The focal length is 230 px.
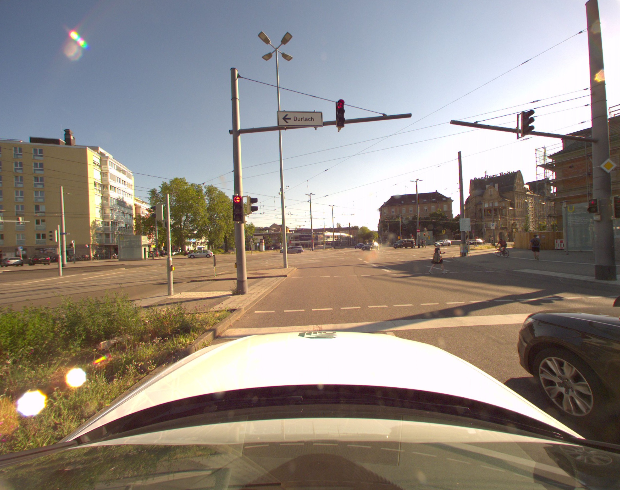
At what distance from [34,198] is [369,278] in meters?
66.7

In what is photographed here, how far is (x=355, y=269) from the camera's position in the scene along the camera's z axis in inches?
589

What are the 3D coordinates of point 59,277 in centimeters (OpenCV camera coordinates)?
(-1717, 227, 1562)

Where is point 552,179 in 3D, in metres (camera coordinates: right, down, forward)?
(27.71, -7.39, 26.95)

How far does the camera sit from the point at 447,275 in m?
11.2

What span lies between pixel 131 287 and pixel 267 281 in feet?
19.2

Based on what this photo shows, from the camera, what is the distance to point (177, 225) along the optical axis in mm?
56193

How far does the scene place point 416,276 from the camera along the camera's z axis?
10.9m

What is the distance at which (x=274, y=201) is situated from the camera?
25.3 m

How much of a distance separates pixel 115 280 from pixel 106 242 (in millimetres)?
52220

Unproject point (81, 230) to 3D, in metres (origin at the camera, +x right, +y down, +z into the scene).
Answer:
(-46.73, -2.54, 46.60)

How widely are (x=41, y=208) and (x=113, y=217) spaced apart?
35.8 feet

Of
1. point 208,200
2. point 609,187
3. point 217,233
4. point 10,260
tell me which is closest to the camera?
point 609,187

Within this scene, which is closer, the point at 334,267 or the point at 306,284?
the point at 306,284

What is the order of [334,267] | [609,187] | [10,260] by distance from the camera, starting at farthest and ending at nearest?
[10,260] > [609,187] > [334,267]

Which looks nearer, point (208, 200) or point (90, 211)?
point (90, 211)

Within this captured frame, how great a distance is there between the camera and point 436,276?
35.8 ft

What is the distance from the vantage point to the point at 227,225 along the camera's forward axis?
74.8 metres

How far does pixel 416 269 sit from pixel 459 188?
14.9 meters

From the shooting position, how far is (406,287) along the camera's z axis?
8209 millimetres

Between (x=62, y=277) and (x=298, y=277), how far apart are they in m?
16.7

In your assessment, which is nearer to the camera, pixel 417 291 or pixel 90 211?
pixel 417 291

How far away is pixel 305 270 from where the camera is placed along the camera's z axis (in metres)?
14.8
